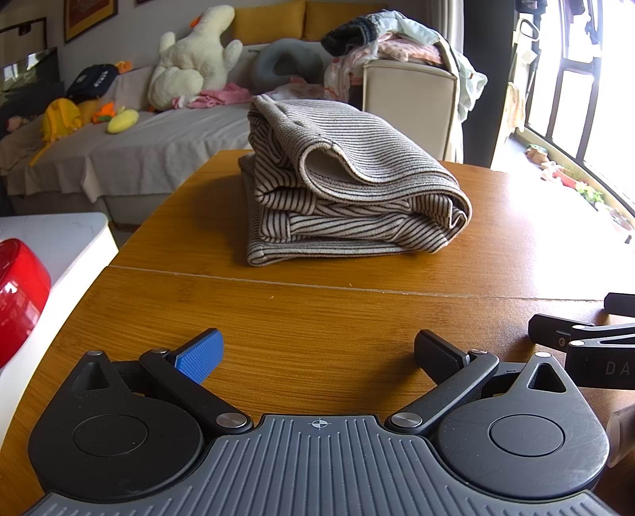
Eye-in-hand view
- depth from camera for the grey sofa near <151, 147>
No need to be exact. Reply in plain English.
- Relative to the camera, the grey sofa near <151, 147> sits at a depth of 33 in.
- What depth would a depth sensor at the camera report for the wooden table near <318, 310>? No need to be exact. Reply in plain English.
- The distance from the camera to the wooden table near <318, 310> is 7 in.
- Locate a striped beige-and-brown garment and estimate the distance from the camera (inches).
- <349, 187>, 7 in
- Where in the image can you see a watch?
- I'd need a view that shows the watch, and this one doesn't.
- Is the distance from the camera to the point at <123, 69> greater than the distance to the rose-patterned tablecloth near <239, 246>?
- I can't find the rose-patterned tablecloth in this picture.
